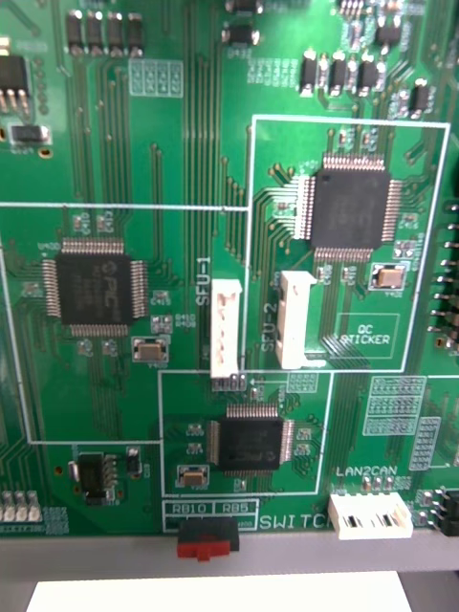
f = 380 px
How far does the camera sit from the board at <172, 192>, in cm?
4.8 cm
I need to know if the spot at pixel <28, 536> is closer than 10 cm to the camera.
yes
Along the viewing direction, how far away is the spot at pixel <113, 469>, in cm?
6.1 cm
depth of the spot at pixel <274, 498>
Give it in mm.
64 mm
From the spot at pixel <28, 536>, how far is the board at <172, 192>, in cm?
6.3 cm
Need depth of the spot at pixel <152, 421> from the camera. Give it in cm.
5.8 cm
